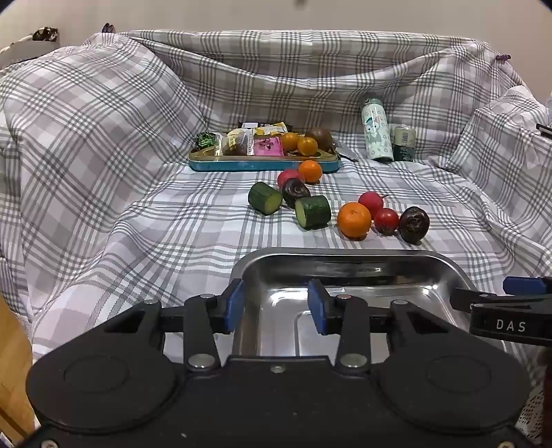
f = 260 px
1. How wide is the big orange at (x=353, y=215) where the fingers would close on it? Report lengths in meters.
0.043 m
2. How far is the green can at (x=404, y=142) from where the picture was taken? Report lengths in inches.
21.7 in
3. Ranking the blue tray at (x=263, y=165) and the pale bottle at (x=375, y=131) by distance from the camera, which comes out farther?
the pale bottle
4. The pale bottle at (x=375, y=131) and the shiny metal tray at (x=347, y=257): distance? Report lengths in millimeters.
423 mm
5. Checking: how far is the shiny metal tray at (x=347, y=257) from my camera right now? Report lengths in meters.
0.253 m
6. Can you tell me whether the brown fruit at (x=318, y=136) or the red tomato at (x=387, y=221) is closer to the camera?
the red tomato
